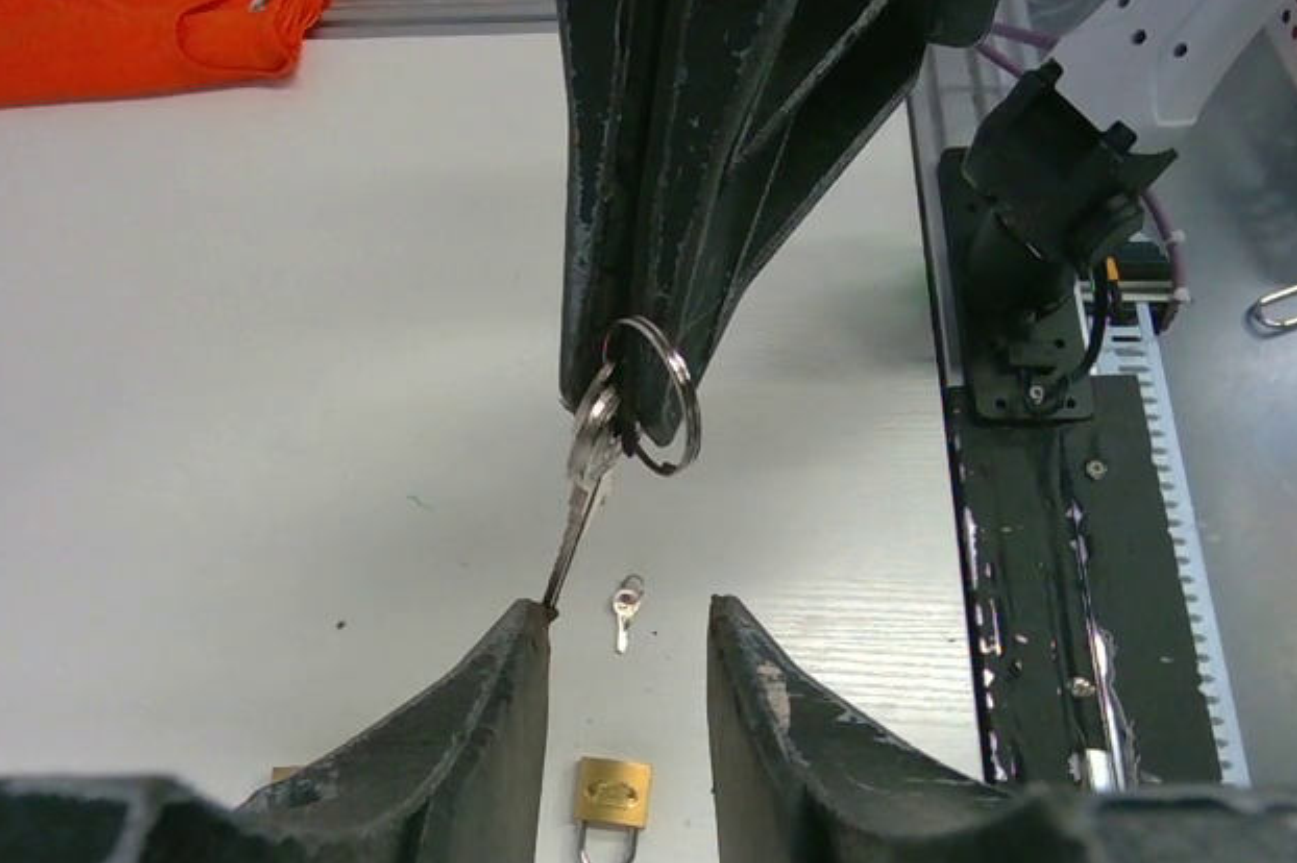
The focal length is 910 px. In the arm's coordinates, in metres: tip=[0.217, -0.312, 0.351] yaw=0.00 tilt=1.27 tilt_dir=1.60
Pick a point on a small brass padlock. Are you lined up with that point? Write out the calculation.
Small brass padlock: pixel (614, 782)
Spot straight below the gripper: (688, 782)
Error right in the image ≈ -0.037 m
Error up in the image ≈ 0.000 m
Image right, in the arm's axes = (cos(yaw), sin(yaw)) = (cos(0.00), sin(0.00)) = (1.000, 0.000)
Image up, in the arm's axes = (-sin(yaw), cos(yaw)) = (0.000, 1.000)
Move = error right × image right + error up × image up = -0.037 × (1.000, 0.000) + 0.000 × (0.000, 1.000) = (-0.037, 0.000) m
Target = tip + move = (0.217, -0.312) + (-0.037, 0.000) = (0.180, -0.312) m
Length of the move = √((-0.037)² + 0.000²) = 0.037 m
Lined up (within 0.02 m)? 0.037 ≥ 0.02, so no
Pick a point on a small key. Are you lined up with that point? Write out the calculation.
Small key: pixel (626, 599)
Spot straight below the gripper: (688, 782)
Error right in the image ≈ -0.032 m
Error up in the image ≈ 0.098 m
Image right, in the arm's axes = (cos(yaw), sin(yaw)) = (cos(0.00), sin(0.00)) = (1.000, 0.000)
Image up, in the arm's axes = (-sin(yaw), cos(yaw)) = (0.000, 1.000)
Move = error right × image right + error up × image up = -0.032 × (1.000, 0.000) + 0.098 × (0.000, 1.000) = (-0.032, 0.098) m
Target = tip + move = (0.217, -0.312) + (-0.032, 0.098) = (0.185, -0.214) m
Length of the move = √((-0.032)² + 0.098²) = 0.103 m
Lined up (within 0.02 m)? 0.103 ≥ 0.02, so no
